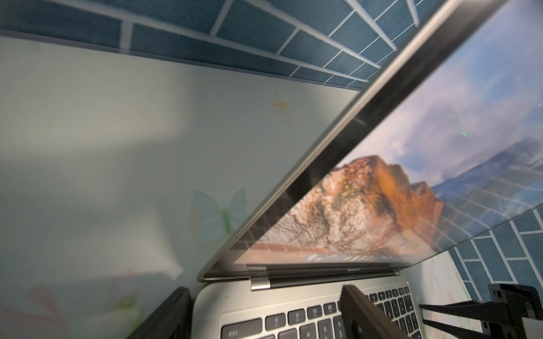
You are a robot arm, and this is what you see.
distance from camera to pixel (180, 98) (inches)	5.6
distance pixel (56, 302) to pixel (145, 271) (inches)	1.2
range to pixel (309, 322) (inches)	4.9
pixel (240, 293) depth estimate (inches)	4.2
camera depth of pixel (145, 271) (inches)	3.6
sensor-to-pixel (56, 302) distance (inches)	2.9
pixel (374, 177) distance to camera (inches)	2.8
